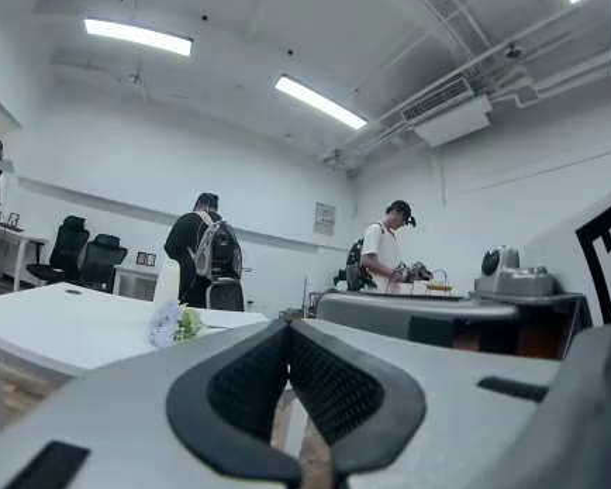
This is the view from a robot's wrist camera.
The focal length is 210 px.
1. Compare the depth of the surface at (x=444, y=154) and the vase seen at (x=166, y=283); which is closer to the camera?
The vase seen at (x=166, y=283).
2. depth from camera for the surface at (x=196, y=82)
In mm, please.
About 2203 mm.
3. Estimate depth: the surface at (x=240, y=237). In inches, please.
About 120.4 in.
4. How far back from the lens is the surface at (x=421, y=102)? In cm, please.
About 202.0 cm.
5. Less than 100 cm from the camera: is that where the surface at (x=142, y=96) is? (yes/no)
No.
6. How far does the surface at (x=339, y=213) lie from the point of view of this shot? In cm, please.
About 397.3 cm.
